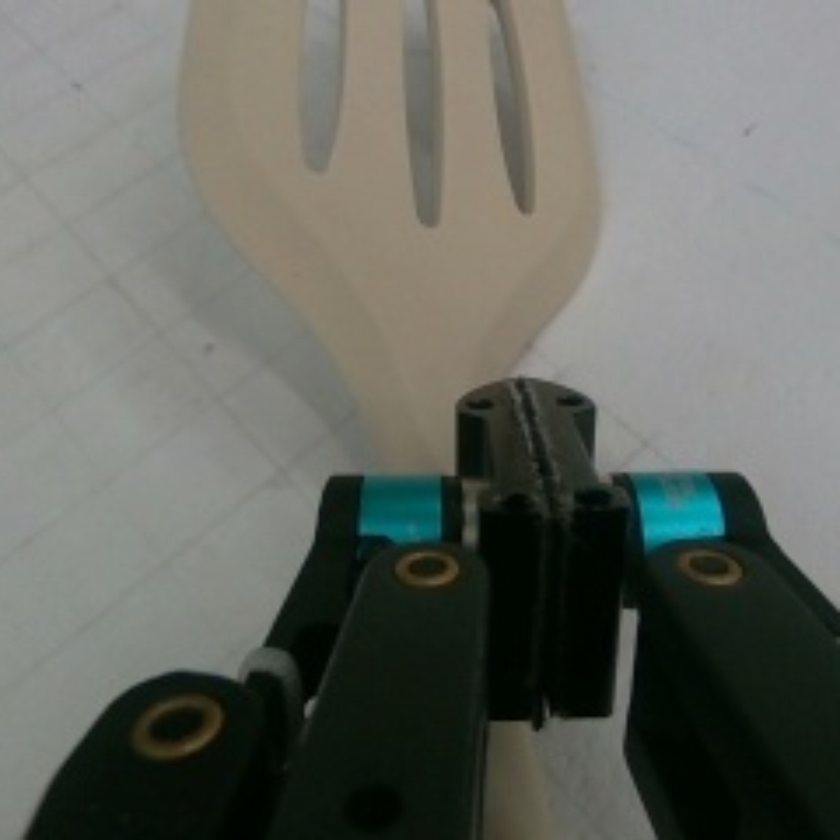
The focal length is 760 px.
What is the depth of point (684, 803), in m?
0.063
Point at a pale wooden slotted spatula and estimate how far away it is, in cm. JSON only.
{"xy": [428, 299], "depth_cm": 10.9}
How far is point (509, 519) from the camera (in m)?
0.071
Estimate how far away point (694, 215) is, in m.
0.150
